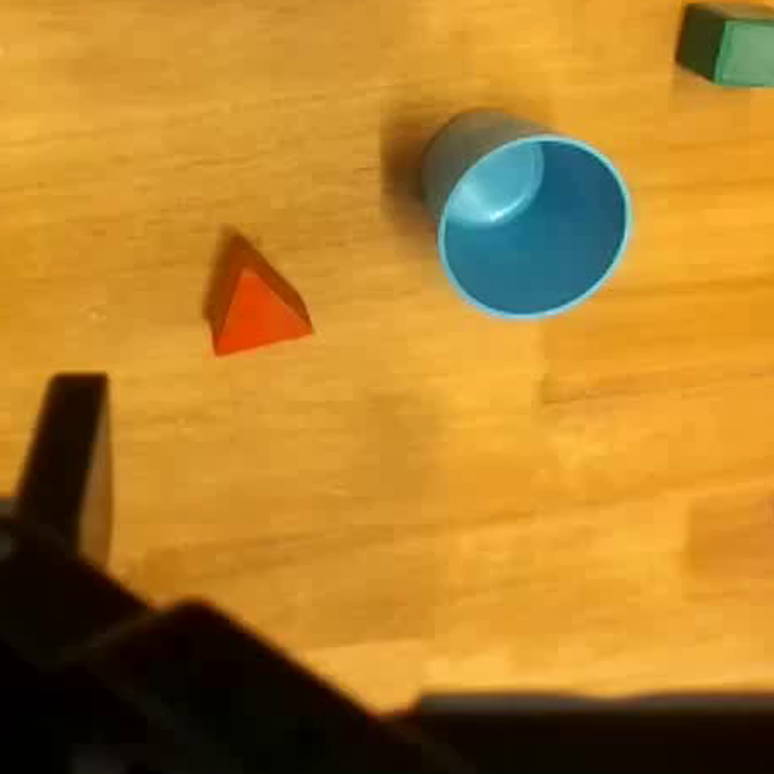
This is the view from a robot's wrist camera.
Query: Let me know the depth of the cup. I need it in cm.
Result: ~58 cm
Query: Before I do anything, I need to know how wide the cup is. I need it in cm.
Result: ~9 cm
